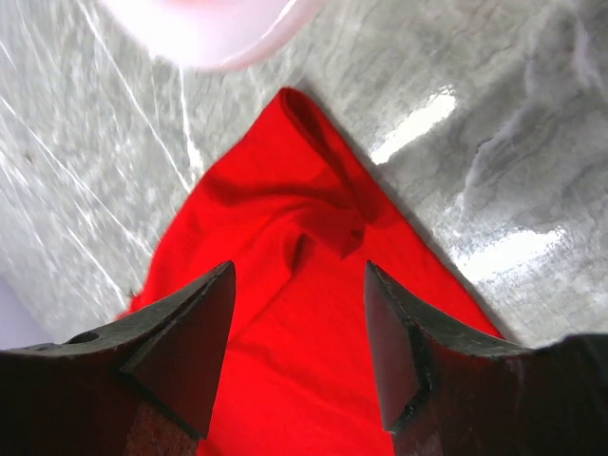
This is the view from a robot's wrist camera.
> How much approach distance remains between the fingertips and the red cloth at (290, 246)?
about 5.1 cm
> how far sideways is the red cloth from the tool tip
0.8 cm left
